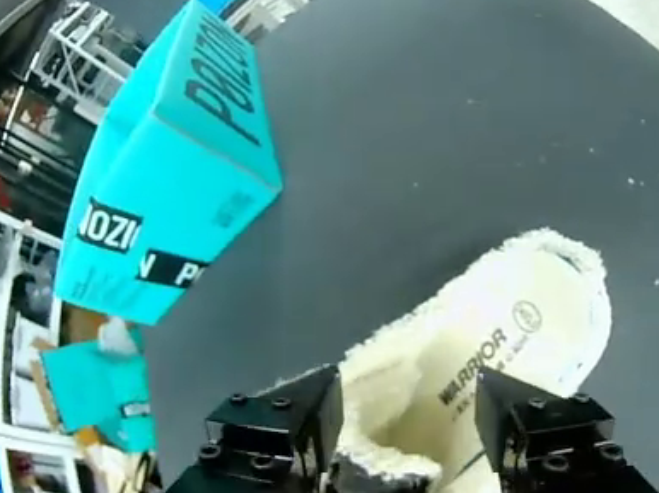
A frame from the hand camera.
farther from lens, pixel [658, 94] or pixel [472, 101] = pixel [472, 101]
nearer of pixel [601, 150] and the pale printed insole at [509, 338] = pale printed insole at [509, 338]
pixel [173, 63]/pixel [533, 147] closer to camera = pixel [533, 147]
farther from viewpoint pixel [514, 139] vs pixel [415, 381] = pixel [514, 139]
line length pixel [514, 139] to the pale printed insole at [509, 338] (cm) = 15.0
